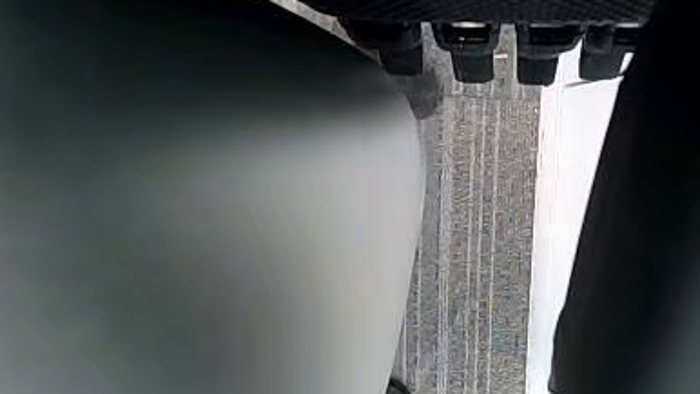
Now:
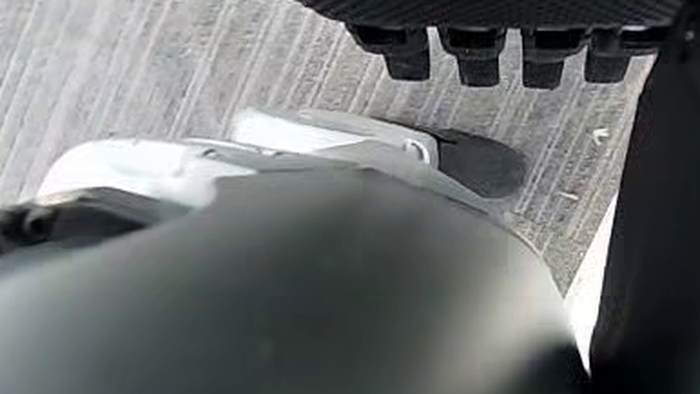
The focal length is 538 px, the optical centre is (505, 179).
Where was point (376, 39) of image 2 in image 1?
on the gripper
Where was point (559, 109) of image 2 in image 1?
out of view
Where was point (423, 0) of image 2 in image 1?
on the gripper
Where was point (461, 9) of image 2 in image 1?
on the gripper
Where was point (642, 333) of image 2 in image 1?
on the gripper
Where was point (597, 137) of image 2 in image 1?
out of view
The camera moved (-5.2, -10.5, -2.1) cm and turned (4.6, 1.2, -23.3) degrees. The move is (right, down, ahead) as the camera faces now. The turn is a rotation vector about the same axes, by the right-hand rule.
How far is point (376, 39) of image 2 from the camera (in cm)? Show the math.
Match in image 1: it moves with the camera, so can't triangulate
Depth by eye ≈ 11.4 cm
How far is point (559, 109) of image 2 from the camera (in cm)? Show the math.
Match in image 1: out of view, so can't triangulate
Depth by eye ≈ 61.9 cm
